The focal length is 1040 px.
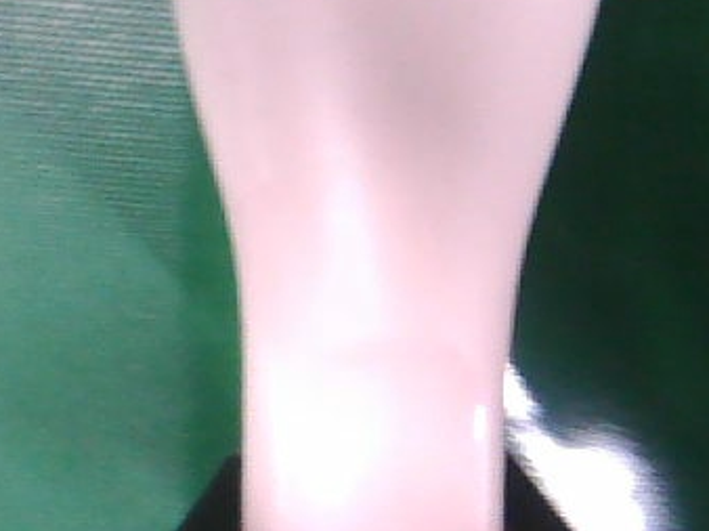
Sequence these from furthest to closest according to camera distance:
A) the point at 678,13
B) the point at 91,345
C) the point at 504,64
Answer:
the point at 91,345, the point at 678,13, the point at 504,64

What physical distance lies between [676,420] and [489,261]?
0.09 metres

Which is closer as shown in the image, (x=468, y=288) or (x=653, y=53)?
(x=468, y=288)

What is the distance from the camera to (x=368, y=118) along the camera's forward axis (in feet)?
0.30

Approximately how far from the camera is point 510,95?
92 millimetres

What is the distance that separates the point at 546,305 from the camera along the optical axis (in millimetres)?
161

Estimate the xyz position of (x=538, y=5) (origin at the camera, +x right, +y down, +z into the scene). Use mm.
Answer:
(16, -23, 91)

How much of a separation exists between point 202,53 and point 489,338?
38 mm

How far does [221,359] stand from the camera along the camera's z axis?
0.539ft

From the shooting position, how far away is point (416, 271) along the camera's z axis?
92 millimetres

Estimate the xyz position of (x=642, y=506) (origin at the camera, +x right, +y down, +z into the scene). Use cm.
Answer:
(4.9, 4.1, 17.6)

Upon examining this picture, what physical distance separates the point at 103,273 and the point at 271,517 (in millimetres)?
75

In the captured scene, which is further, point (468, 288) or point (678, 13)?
point (678, 13)

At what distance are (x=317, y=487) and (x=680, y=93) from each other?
0.282 feet

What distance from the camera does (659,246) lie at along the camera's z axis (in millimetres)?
157

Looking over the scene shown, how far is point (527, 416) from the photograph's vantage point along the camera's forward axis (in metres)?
0.17

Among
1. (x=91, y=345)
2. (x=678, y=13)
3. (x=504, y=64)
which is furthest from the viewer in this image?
(x=91, y=345)

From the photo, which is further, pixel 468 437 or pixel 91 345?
pixel 91 345

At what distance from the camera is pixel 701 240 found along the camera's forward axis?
156mm

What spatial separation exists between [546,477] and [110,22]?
0.10 meters

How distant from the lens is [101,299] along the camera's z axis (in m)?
0.16

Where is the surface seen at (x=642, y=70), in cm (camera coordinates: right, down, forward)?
(4.1, -2.8, 14.7)

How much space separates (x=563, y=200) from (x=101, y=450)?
8.6 centimetres
